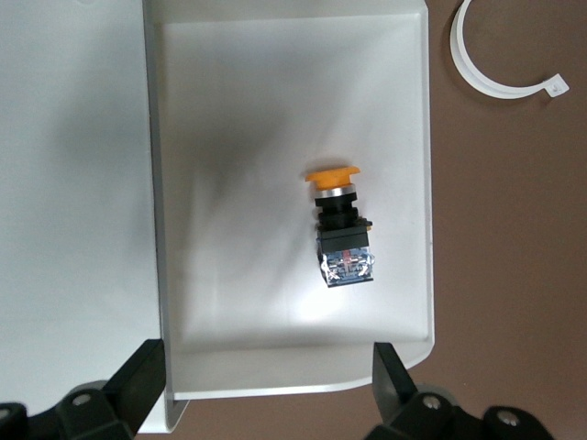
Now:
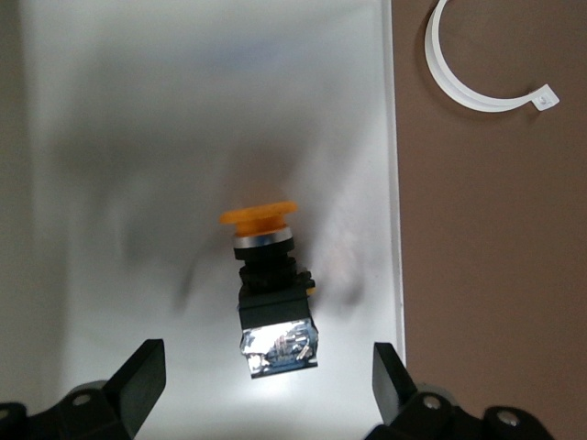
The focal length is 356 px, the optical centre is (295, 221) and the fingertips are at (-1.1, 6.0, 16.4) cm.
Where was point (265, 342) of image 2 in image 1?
[337, 262]
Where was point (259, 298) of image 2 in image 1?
[332, 232]
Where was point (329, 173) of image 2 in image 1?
[380, 147]
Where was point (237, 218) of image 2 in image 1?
[316, 177]
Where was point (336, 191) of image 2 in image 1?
[384, 160]
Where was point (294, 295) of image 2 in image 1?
[357, 231]
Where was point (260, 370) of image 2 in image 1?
[334, 282]
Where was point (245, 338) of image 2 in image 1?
[323, 259]
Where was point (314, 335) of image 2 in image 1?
[371, 258]
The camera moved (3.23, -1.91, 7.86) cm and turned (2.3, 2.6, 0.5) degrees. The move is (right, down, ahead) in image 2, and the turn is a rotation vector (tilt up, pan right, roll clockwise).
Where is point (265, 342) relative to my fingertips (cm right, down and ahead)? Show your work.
Match in image 1: (337, 262)
Lens distortion: small
Corrected for the turn = (337, 262) rotated by (-2.3, -2.6, -0.5) degrees = (321, 276)
Disparity in y = 276 - 342 = -66 px
Pixels from centre = 276 - 221 = 55 px
Depth = (focal length * move down - pixels from centre * move ahead) / disparity = (356 * (-1.91) - 55 * 7.86) / (-66) = (-679.96 - 432.3) / (-66) = -1112.26 / (-66) = 16.9 cm
Right of the camera = (x - centre x) * depth / focal length = (265 - 295) * 16.9 / 356 = -1.4 cm
Down from the camera = (y - centre y) * depth / focal length = (342 - 221) * 16.9 / 356 = 5.7 cm
Offset = (right, down, depth) - fingertips = (-1.4, 5.7, 16.9) - (-1.1, 6.0, 16.4) = (-0.3, -0.3, 0.5) cm
Between the fingers? yes
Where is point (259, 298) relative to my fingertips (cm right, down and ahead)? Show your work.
Match in image 1: (332, 232)
Lens distortion: small
Corrected for the turn = (332, 232) rotated by (-2.3, -2.6, -0.5) degrees = (316, 246)
Disparity in x = 316 - 259 = 57 px
Pixels from centre = 316 - 295 = 21 px
Depth = (focal length * move right - pixels from centre * move ahead) / disparity = (356 * 3.23 - 21 * 7.86) / 57 = (1149.88 - 165.06) / 57 = 984.82 / 57 = 17.3 cm
Right of the camera = (x - centre x) * depth / focal length = (259 - 295) * 17.3 / 356 = -1.7 cm
Down from the camera = (y - centre y) * depth / focal length = (298 - 221) * 17.3 / 356 = 3.7 cm
Offset = (right, down, depth) - fingertips = (-1.7, 3.7, 17.3) - (-1.1, 6.0, 16.4) = (-0.6, -2.3, 0.9) cm
Between the fingers? no
